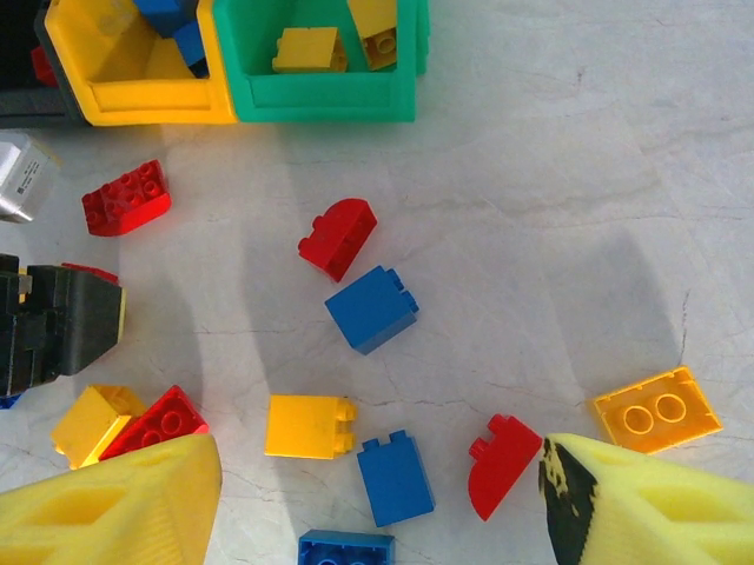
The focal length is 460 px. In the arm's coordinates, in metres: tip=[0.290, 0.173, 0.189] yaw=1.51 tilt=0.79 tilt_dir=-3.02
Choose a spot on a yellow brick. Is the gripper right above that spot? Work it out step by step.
Yellow brick: pixel (309, 426)
Where the gripper would land: (435, 442)
Gap right in the picture ~ -0.065 m
Gap up in the picture ~ 0.009 m
Picture right, in the arm's axes = (cos(yaw), sin(yaw)) = (cos(1.51), sin(1.51)) = (0.061, 0.998)
Picture up, in the arm's axes = (-sin(yaw), cos(yaw)) = (-0.998, 0.061)
Move = gap right * picture right + gap up * picture up = -0.065 * (0.061, 0.998) + 0.009 * (-0.998, 0.061) = (-0.013, -0.064) m
Goal = tip + move = (0.290, 0.173) + (-0.013, -0.064) = (0.277, 0.109) m
Length of the move = sqrt((-0.013)**2 + (-0.064)**2) = 0.065 m
Lined up (within 0.02 m)? 0.065 >= 0.02, so no
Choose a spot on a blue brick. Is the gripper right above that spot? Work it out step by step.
Blue brick: pixel (396, 477)
Where the gripper would land: (435, 442)
Gap right in the picture ~ -0.021 m
Gap up in the picture ~ -0.017 m
Picture right, in the arm's axes = (cos(yaw), sin(yaw)) = (cos(1.51), sin(1.51)) = (0.061, 0.998)
Picture up, in the arm's axes = (-sin(yaw), cos(yaw)) = (-0.998, 0.061)
Move = gap right * picture right + gap up * picture up = -0.021 * (0.061, 0.998) + (-0.017) * (-0.998, 0.061) = (0.016, -0.022) m
Goal = tip + move = (0.290, 0.173) + (0.016, -0.022) = (0.306, 0.151) m
Length of the move = sqrt(0.016**2 + (-0.022)**2) = 0.027 m
Lined up (within 0.02 m)? 0.027 >= 0.02, so no
